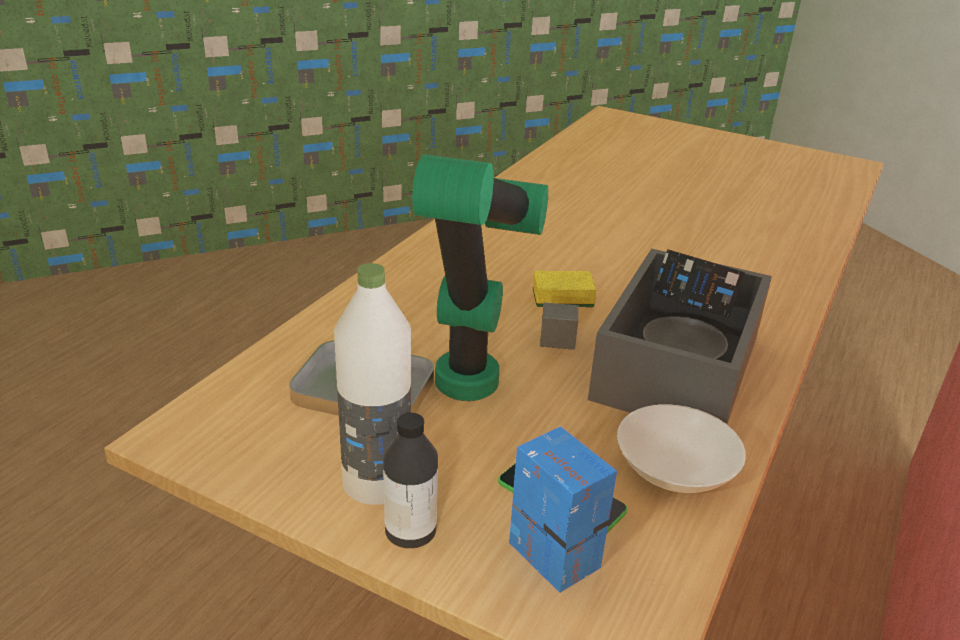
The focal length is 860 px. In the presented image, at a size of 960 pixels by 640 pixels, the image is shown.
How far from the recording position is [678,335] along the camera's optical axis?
1.413 meters

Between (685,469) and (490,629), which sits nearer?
(490,629)

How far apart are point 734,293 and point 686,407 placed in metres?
0.221

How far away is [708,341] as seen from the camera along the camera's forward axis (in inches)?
54.77

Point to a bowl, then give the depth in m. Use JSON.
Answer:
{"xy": [687, 335], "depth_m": 1.411}

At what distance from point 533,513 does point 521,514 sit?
0.026m

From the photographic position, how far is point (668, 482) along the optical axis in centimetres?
106.4

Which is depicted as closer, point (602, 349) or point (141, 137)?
point (602, 349)

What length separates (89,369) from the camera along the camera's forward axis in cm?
277.1

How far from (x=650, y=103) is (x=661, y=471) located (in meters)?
3.197

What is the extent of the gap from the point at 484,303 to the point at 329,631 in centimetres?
112.2

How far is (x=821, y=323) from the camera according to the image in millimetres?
1496

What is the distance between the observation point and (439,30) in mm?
3429

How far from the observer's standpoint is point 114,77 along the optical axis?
3.018m

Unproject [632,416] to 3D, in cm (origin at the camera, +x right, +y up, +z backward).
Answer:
(21.0, -13.3, -117.9)

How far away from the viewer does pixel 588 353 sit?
138.4 cm

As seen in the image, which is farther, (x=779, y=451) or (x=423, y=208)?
(x=779, y=451)

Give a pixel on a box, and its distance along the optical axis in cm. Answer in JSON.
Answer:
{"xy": [699, 282], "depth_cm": 128.7}

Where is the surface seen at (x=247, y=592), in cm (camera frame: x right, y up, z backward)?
(-55.4, -65.0, -204.0)
